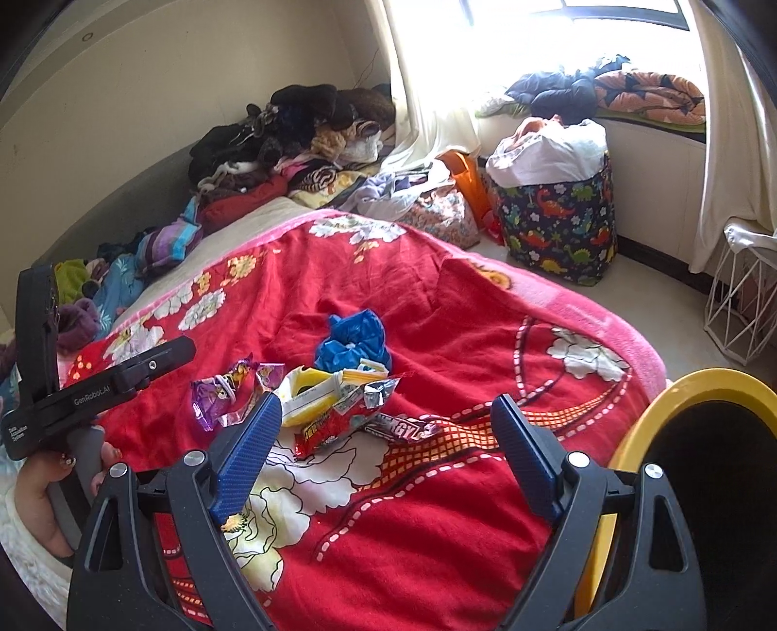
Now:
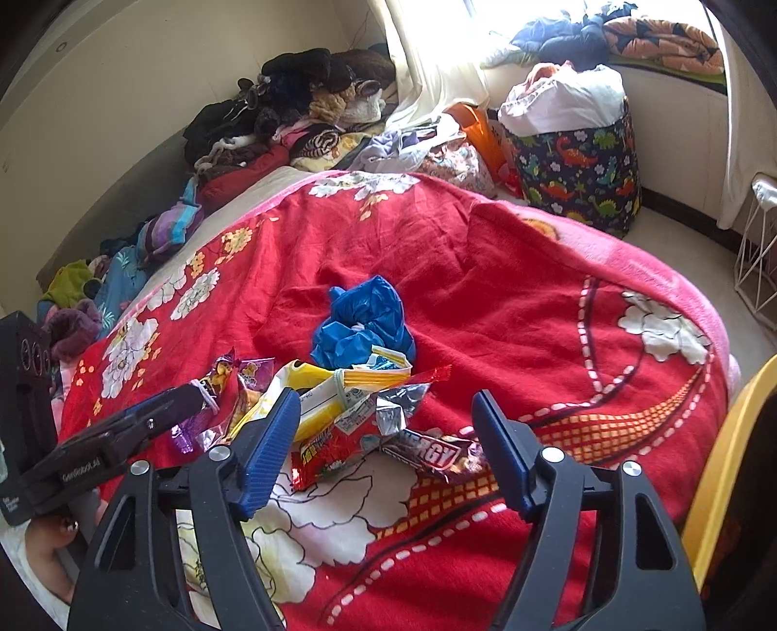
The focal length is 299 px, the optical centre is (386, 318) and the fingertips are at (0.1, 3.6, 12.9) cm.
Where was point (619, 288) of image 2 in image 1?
[550, 325]
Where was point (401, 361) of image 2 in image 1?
[381, 369]
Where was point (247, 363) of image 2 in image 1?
[264, 365]
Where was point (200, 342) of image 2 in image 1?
[215, 349]
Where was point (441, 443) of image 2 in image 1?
[406, 423]
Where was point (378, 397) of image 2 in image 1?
[366, 387]
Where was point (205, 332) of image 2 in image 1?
[219, 342]
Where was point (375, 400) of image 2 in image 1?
[363, 389]
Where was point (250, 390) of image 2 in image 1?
[265, 387]
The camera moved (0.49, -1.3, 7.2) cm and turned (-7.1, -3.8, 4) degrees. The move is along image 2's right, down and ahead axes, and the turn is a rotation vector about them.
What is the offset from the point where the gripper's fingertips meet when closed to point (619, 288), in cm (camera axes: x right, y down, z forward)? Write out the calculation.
In image 1: (550, 325)
Lens distortion: too large to triangulate
Depth by eye ≈ 15.3 cm
Right of the camera ≈ 15.5 cm
Down from the camera ≈ -2.0 cm
From the fingertips = (right, down, depth) − fingertips = (15.5, -2.0, 15.3) − (0.1, 3.6, 12.9) = (15.4, -5.6, 2.4) cm
Between the fingers? no
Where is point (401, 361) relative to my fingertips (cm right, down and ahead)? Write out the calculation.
In image 1: (381, 369)
Lens distortion: small
With the camera's turn undone = (381, 369) rotated by (7.1, 3.8, -4) degrees = (403, 331)
Shift in y = 331 − 361 = -30 px
Pixels from centre = 331 − 318 = 13 px
Depth = (focal length × move down − pixels from centre × move ahead) / shift = (299 × (-1.3) − 13 × 7.2) / (-30) = (-388.7 − 93.6) / (-30) = -482.3 / (-30) = 16.1 cm
Right of the camera = (x − centre x) × depth / focal length = (401 − 386) × 16.1 / 299 = 0.8 cm
Down from the camera = (y − centre y) × depth / focal length = (361 − 318) × 16.1 / 299 = 2.3 cm
From the fingertips = (right, down, depth) − fingertips = (0.8, 2.3, 16.1) − (0.1, 3.6, 12.9) = (0.7, -1.3, 3.2) cm
Between the fingers? no
